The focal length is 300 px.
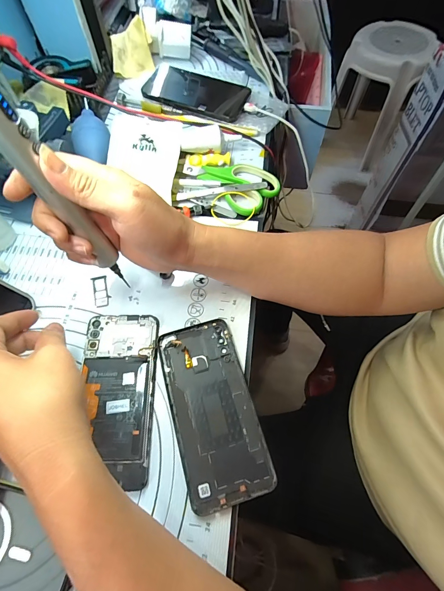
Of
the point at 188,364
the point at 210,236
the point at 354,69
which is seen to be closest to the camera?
the point at 210,236

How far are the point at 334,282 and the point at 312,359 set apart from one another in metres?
0.811

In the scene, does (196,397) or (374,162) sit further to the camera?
(374,162)

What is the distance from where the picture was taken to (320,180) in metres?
1.383

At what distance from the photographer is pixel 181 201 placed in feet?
1.261

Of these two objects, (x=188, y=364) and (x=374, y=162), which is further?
(x=374, y=162)

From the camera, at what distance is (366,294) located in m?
0.320

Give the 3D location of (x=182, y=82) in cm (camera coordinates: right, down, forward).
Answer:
(-8.7, -47.4, 67.7)

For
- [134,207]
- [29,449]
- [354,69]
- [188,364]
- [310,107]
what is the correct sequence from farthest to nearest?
[354,69] > [310,107] > [188,364] > [134,207] > [29,449]

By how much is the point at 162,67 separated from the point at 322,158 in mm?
1095

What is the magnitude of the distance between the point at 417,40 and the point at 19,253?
1.536 m

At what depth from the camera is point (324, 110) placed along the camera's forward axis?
508 millimetres

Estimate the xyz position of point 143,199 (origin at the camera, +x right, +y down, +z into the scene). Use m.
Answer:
(-0.058, -0.071, 0.226)

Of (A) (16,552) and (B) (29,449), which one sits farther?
(A) (16,552)

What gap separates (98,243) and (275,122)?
0.330m

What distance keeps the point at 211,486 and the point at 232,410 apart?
0.062m

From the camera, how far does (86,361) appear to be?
0.292 meters

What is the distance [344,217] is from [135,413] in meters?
1.249

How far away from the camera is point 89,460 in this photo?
181mm

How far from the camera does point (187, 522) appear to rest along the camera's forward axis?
24.3cm

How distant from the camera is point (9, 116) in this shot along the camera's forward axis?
0.183 m

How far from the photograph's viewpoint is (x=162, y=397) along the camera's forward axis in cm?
28.2

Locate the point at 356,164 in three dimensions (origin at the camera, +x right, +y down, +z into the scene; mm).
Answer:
(647, -632, 1463)
